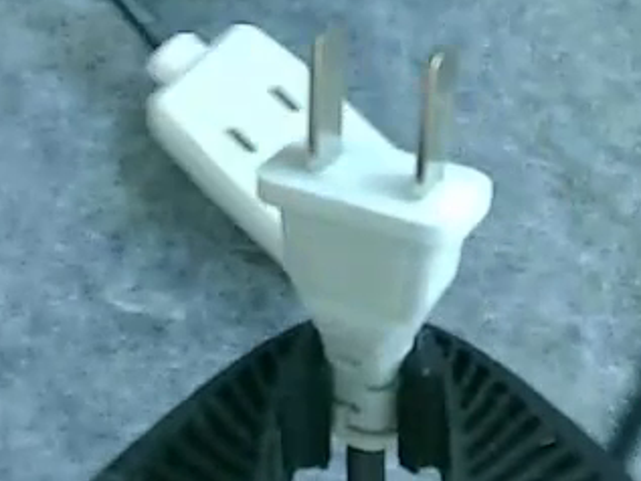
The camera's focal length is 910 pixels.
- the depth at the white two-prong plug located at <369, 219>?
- 104 mm.
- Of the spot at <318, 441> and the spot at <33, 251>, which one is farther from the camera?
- The spot at <33, 251>.
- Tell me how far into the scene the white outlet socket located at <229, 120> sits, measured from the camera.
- 178 mm.
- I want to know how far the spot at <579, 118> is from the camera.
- 200 mm.
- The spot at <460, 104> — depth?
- 200 mm.
